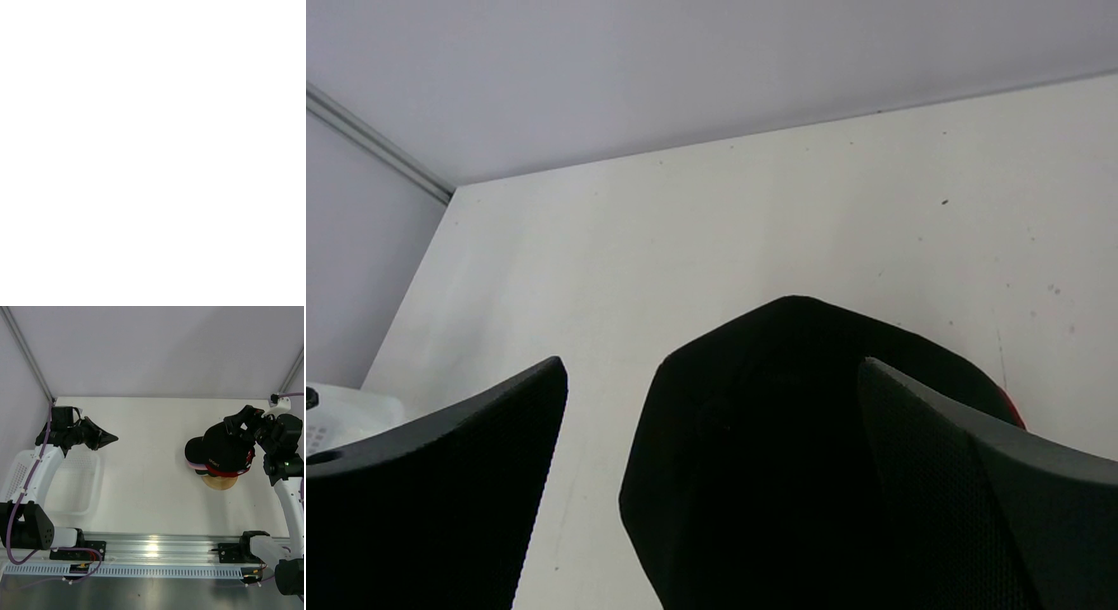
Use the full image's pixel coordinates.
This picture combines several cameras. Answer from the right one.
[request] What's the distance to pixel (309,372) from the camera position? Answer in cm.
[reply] ~76.0 centimeters
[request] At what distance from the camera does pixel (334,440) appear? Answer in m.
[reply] ~0.729 meters
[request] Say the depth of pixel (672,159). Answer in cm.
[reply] ~67.9 centimeters
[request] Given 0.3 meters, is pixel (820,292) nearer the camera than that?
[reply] no
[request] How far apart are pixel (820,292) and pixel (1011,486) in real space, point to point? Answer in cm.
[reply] ~43.1 centimeters
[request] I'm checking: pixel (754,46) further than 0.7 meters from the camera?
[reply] no
